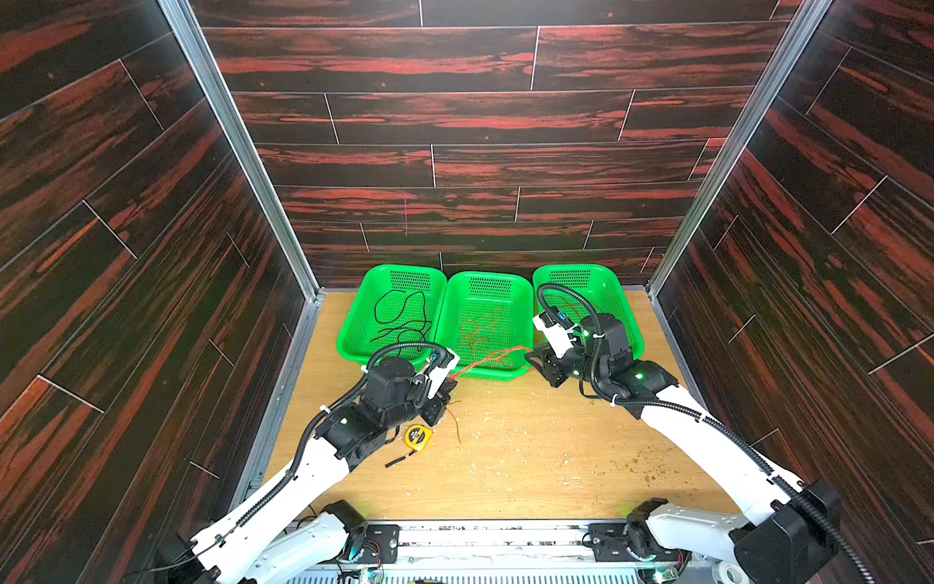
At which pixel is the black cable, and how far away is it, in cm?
(401, 327), 112.0 cm
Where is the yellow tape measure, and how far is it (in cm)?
(418, 437), 88.5 cm
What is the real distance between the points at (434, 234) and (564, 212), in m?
0.379
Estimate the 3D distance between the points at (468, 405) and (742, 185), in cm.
86.4
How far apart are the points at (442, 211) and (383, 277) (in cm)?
30.7
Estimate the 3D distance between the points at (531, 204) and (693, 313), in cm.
57.1
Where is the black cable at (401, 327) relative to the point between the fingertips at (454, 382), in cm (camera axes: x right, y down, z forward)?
-17.8, -11.3, 37.6
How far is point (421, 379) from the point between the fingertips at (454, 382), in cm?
10.1
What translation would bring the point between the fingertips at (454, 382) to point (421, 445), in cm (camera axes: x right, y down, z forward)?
-8.5, 17.7, 13.5
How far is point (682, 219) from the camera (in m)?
1.037
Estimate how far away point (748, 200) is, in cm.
84.3
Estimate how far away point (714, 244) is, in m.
0.950
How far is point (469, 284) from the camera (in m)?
1.155
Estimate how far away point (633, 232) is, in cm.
107.1
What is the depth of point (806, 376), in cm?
69.9
